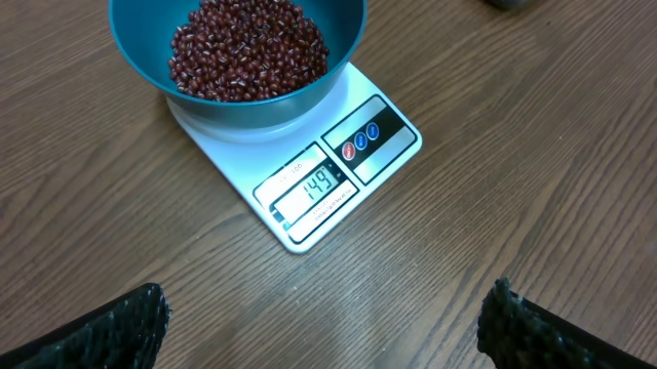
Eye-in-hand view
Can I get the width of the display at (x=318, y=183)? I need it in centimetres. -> roughly 2.0 centimetres
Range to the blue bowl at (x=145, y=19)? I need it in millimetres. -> roughly 240 millimetres
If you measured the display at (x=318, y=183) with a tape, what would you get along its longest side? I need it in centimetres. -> roughly 5.1 centimetres
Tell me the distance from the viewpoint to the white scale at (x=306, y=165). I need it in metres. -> roughly 0.271 metres
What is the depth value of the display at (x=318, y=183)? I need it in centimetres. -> roughly 26.9 centimetres
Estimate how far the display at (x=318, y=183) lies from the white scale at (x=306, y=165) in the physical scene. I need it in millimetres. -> roughly 18 millimetres
